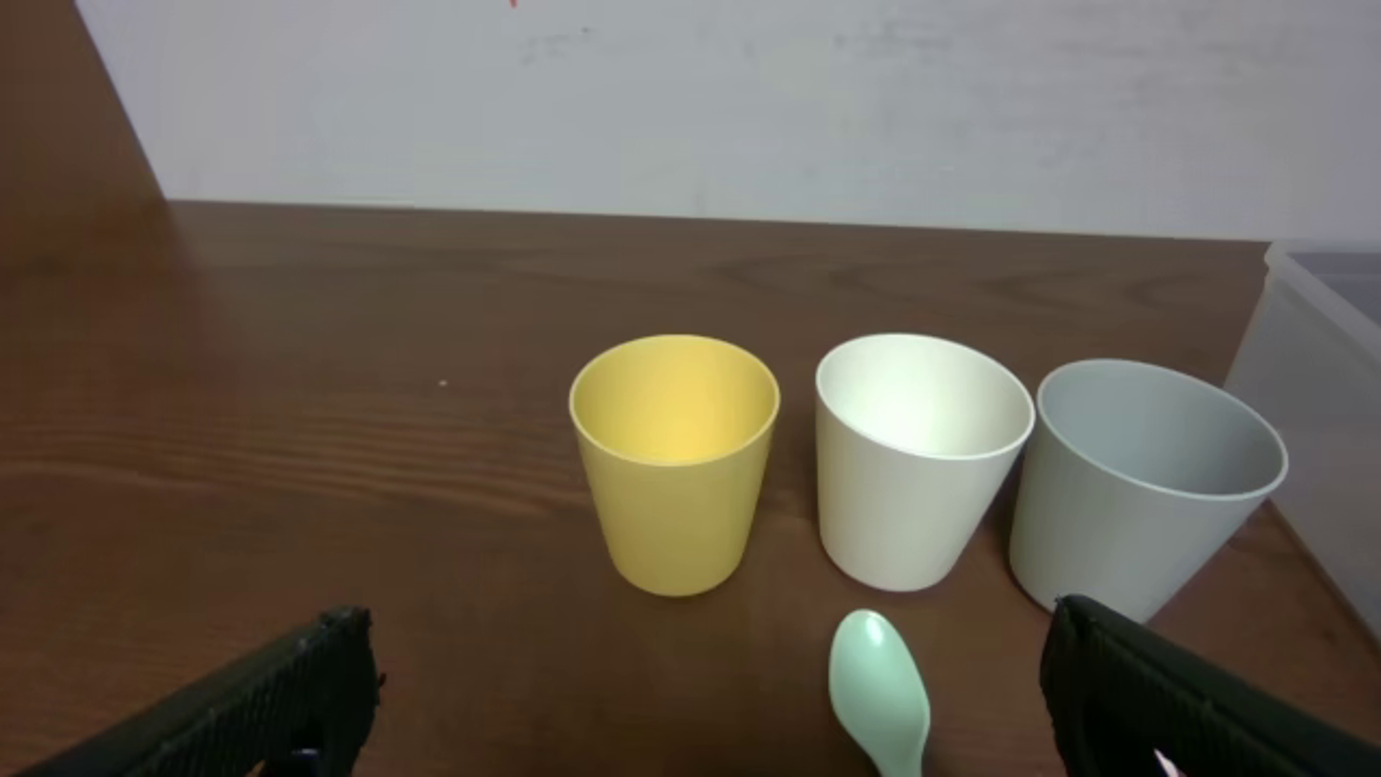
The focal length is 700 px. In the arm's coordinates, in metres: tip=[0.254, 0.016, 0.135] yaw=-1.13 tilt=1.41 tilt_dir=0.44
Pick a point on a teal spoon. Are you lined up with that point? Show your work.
Teal spoon: at (879, 700)
Going straight down, the gripper lands: below the picture
Gap right in the picture: about 0.067 m
Gap up in the picture: about 0.074 m
Picture right, in the arm's axes = (cos(yaw), sin(yaw)) = (cos(-1.13), sin(-1.13)) = (0.427, -0.904)
Picture up, in the arm's axes = (-sin(yaw), cos(yaw)) = (0.904, 0.427)
Move = gap right * picture right + gap up * picture up = 0.067 * (0.427, -0.904) + 0.074 * (0.904, 0.427) = (0.096, -0.029) m
New position = tip + move = (0.254, 0.016) + (0.096, -0.029) = (0.350, -0.013) m
Length of the move = sqrt(0.096^2 + (-0.029)^2) = 0.100 m
Lined up (within 0.02 m)? 0.100 >= 0.02, so no
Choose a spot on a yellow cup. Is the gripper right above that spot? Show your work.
Yellow cup: at (674, 396)
Going straight down, the gripper lands: below the picture
Gap right in the picture: about -0.006 m
Gap up in the picture: about 0.180 m
Picture right, in the arm's axes = (cos(yaw), sin(yaw)) = (cos(-1.13), sin(-1.13)) = (0.427, -0.904)
Picture up, in the arm's axes = (-sin(yaw), cos(yaw)) = (0.904, 0.427)
Move = gap right * picture right + gap up * picture up = -0.006 * (0.427, -0.904) + 0.180 * (0.904, 0.427) = (0.160, 0.082) m
New position = tip + move = (0.254, 0.016) + (0.160, 0.082) = (0.414, 0.098) m
Length of the move = sqrt(0.160^2 + 0.082^2) = 0.180 m
Lined up (within 0.02 m)? 0.180 >= 0.02, so no
